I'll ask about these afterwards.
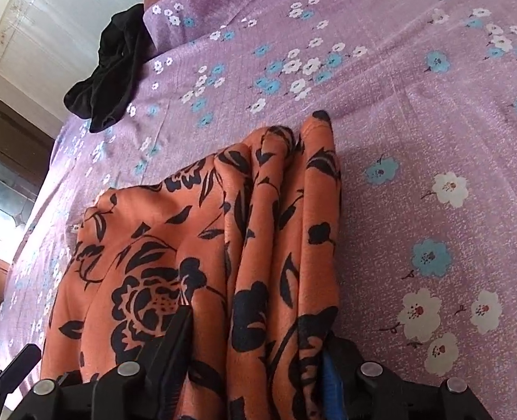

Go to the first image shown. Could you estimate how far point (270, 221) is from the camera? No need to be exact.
12 cm
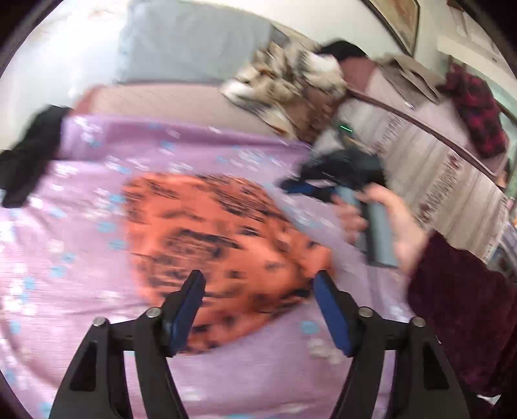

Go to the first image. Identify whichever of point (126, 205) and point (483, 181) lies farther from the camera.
Point (126, 205)
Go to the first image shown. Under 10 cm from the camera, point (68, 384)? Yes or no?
No
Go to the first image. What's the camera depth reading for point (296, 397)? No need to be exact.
8 cm
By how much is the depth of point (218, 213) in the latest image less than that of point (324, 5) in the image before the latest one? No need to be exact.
10 cm
